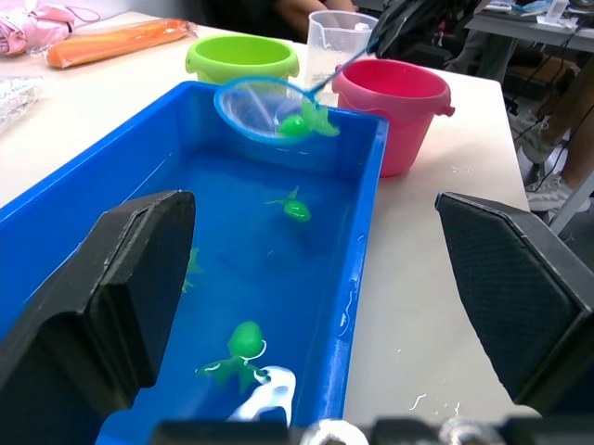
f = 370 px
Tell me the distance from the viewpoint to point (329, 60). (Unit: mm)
The depth is 454 mm.

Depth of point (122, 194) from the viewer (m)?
About 0.280 m from the camera.

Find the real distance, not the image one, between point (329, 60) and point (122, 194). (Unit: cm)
Just about 30.5 cm.

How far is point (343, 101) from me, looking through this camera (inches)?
13.4 in from the camera.

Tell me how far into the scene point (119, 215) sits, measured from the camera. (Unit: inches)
2.8 in.

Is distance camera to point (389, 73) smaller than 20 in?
yes

